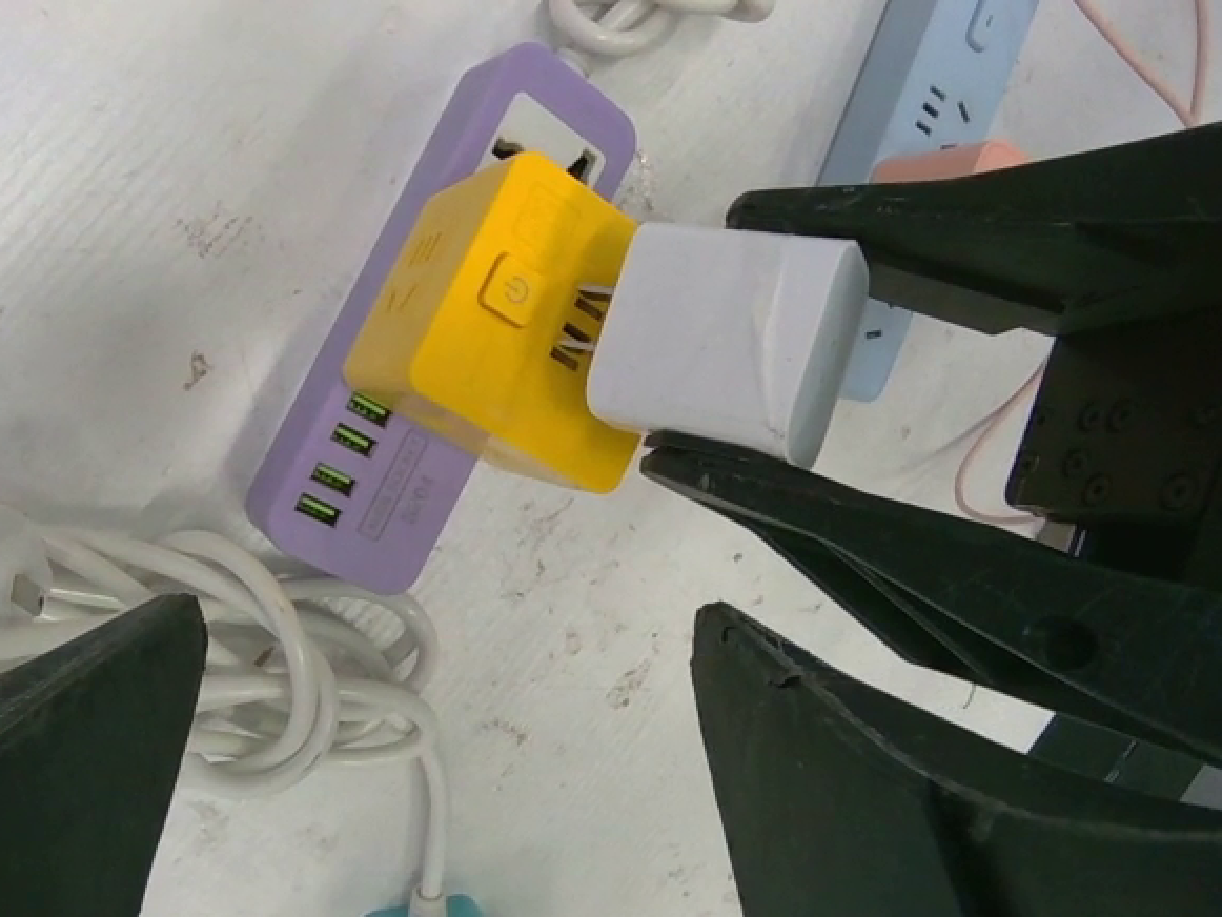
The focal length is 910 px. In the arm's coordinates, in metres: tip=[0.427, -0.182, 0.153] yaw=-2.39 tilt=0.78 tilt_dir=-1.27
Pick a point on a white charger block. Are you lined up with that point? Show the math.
White charger block: at (739, 303)
Going straight down, the gripper lands at: (299, 503)
Gap right in the picture ≈ 0.060 m
Gap up in the picture ≈ 0.052 m
Picture right, in the arm's axes = (cos(yaw), sin(yaw)) = (cos(-2.39), sin(-2.39)) = (-0.731, -0.683)
Picture up, in the arm's axes = (-sin(yaw), cos(yaw)) = (0.683, -0.731)
Move = gap right * picture right + gap up * picture up = 0.060 * (-0.731, -0.683) + 0.052 * (0.683, -0.731) = (-0.008, -0.079) m
Target = tip + move = (0.427, -0.182) + (-0.008, -0.079) = (0.419, -0.261) m
Distance to move = sqrt((-0.008)^2 + (-0.079)^2) = 0.079 m
Lined up (within 0.02 m)? 0.079 >= 0.02, so no
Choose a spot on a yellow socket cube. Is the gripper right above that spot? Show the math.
Yellow socket cube: at (472, 352)
Going straight down, the gripper lands at: (299, 503)
Gap right in the picture ≈ 0.025 m
Gap up in the picture ≈ 0.042 m
Picture right, in the arm's axes = (cos(yaw), sin(yaw)) = (cos(-2.39), sin(-2.39)) = (-0.731, -0.683)
Picture up, in the arm's axes = (-sin(yaw), cos(yaw)) = (0.683, -0.731)
Move = gap right * picture right + gap up * picture up = 0.025 * (-0.731, -0.683) + 0.042 * (0.683, -0.731) = (0.010, -0.048) m
Target = tip + move = (0.427, -0.182) + (0.010, -0.048) = (0.437, -0.230) m
Distance to move = sqrt(0.010^2 + (-0.048)^2) = 0.049 m
Lined up (within 0.02 m)? 0.049 >= 0.02, so no
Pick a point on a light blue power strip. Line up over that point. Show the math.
Light blue power strip: at (943, 53)
Going straight down, the gripper lands at: (299, 503)
Gap right in the picture ≈ 0.228 m
Gap up in the picture ≈ 0.143 m
Picture right, in the arm's axes = (cos(yaw), sin(yaw)) = (cos(-2.39), sin(-2.39)) = (-0.731, -0.683)
Picture up, in the arm's axes = (-sin(yaw), cos(yaw)) = (0.683, -0.731)
Move = gap right * picture right + gap up * picture up = 0.228 * (-0.731, -0.683) + 0.143 * (0.683, -0.731) = (-0.069, -0.260) m
Target = tip + move = (0.427, -0.182) + (-0.069, -0.260) = (0.358, -0.442) m
Distance to move = sqrt((-0.069)^2 + (-0.260)^2) = 0.269 m
Lined up before moving (within 0.02 m)? 0.269 >= 0.02, so no
